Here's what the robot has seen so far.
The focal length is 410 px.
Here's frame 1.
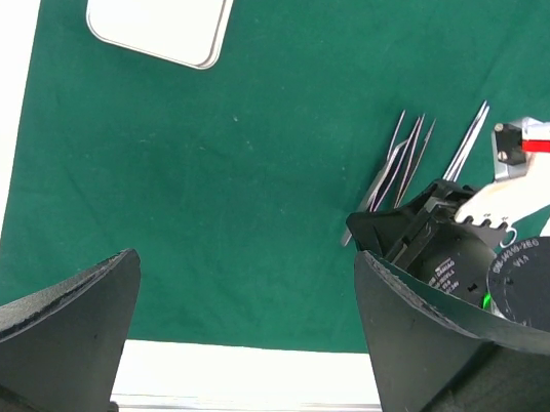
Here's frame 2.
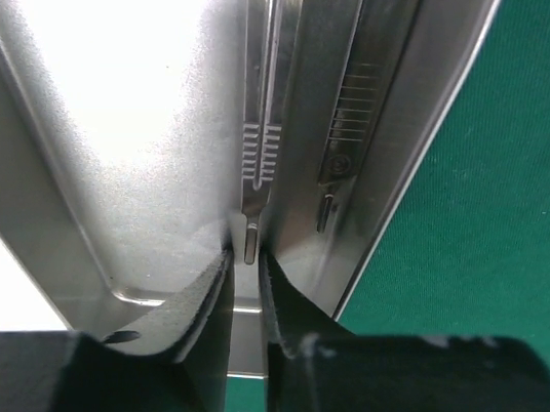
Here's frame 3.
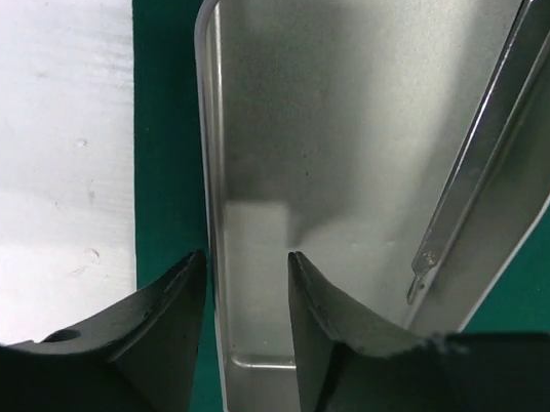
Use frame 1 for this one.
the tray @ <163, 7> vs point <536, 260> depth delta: 9.6 cm
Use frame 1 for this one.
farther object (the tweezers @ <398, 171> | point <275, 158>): The tweezers @ <398, 171>
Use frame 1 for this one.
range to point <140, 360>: 39.4 cm
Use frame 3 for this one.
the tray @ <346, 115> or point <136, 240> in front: The tray @ <346, 115>
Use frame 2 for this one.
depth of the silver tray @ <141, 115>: 10.1 cm
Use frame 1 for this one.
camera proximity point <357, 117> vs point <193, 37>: Point <193, 37>
